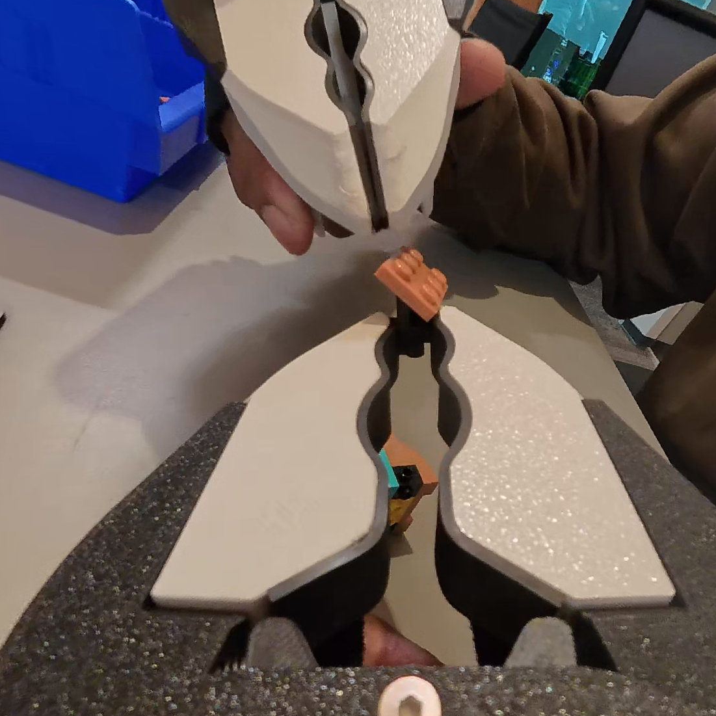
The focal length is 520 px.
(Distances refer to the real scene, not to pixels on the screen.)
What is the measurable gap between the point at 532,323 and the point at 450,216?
0.334 ft

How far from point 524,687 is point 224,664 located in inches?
1.32

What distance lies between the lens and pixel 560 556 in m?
0.066

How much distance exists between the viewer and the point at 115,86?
0.848 feet

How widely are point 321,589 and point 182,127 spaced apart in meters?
0.290

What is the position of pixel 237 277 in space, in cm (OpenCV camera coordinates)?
(-6.2, -4.3, 29.1)

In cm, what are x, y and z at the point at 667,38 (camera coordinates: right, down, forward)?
(49.1, -50.4, 77.2)

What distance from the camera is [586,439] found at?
83mm

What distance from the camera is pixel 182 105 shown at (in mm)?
306

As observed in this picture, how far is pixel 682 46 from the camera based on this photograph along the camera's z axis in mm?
766

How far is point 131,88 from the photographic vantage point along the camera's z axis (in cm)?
25.8

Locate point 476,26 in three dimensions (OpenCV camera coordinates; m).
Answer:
(0.282, -0.768, 1.185)

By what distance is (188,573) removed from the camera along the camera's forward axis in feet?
0.228

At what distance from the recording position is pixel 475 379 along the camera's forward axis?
0.098 m

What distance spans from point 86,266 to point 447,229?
0.277 m

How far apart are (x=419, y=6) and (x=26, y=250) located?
206 millimetres

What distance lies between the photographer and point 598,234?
1.275 ft

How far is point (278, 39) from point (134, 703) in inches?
5.56
